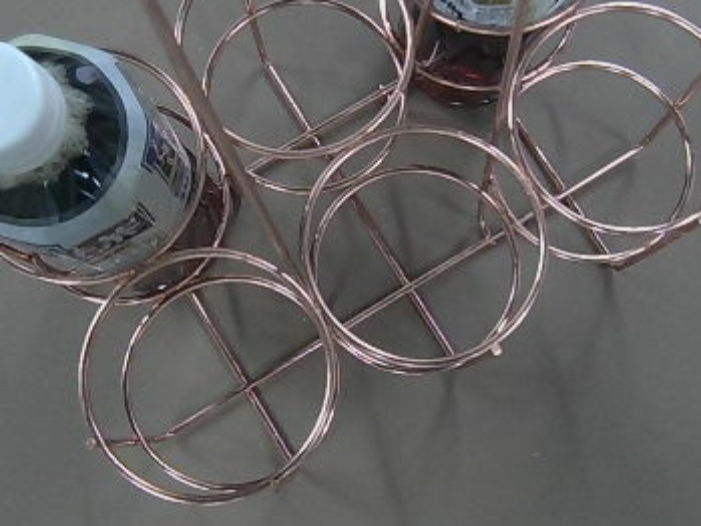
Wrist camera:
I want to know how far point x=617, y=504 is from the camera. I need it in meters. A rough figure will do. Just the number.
0.42
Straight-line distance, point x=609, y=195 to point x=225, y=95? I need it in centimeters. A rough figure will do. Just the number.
19
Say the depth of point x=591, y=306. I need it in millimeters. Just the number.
437
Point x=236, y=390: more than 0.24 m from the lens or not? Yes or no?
Yes.
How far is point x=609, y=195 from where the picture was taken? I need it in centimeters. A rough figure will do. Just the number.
45
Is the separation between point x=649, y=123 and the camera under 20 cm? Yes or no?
No.
